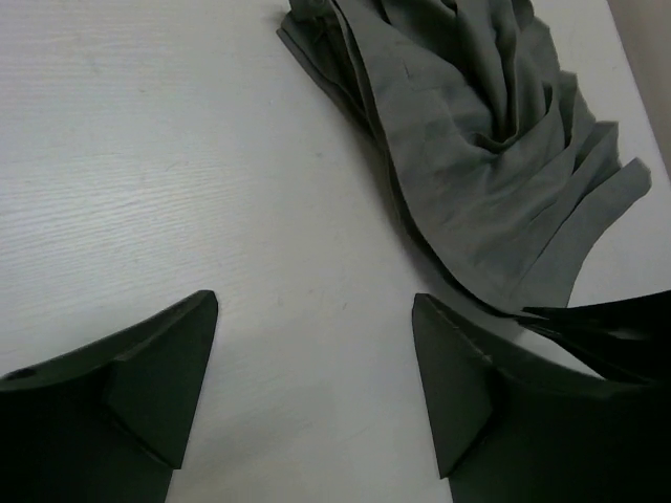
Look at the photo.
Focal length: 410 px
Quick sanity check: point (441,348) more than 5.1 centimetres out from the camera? Yes.
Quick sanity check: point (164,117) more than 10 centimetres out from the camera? Yes.
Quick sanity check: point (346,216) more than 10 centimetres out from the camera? Yes.
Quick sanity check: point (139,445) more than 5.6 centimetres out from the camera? Yes.
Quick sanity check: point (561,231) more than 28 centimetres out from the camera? Yes.
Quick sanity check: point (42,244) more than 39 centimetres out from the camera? No.
